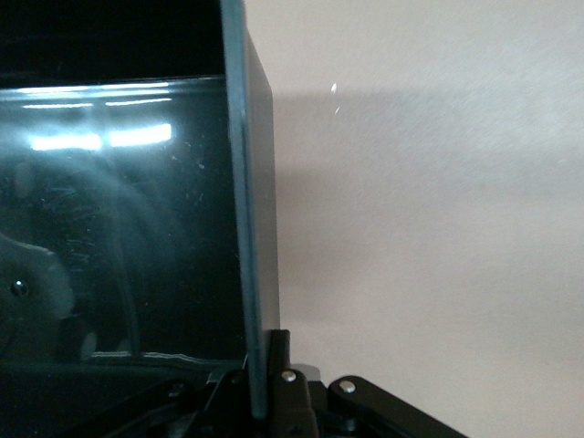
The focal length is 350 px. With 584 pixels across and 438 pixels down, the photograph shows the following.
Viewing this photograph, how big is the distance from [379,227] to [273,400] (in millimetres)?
153

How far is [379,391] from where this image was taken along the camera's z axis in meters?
0.107

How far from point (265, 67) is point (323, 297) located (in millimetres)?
158

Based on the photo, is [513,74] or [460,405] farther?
[460,405]

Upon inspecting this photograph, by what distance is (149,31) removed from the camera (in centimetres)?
13.6

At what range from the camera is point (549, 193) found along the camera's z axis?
0.715 feet

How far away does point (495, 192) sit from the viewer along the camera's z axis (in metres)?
0.221

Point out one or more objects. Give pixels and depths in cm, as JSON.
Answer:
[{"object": "glossy black plastic tray", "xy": [246, 228], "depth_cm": 8.8}]

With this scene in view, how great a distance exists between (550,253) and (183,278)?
9.03 inches

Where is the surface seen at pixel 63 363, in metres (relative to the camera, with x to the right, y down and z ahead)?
(-0.139, 0.086, 0.210)

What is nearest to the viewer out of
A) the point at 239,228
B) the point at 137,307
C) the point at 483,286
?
the point at 239,228

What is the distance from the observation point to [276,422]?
0.290 feet

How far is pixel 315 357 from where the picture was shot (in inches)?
10.14

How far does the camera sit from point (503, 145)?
0.707 feet

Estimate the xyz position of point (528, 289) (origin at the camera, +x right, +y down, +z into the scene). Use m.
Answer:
(0.155, 0.046, 0.231)

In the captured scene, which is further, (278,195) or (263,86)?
(278,195)

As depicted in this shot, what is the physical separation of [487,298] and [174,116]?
0.226 metres

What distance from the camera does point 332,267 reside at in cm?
24.4
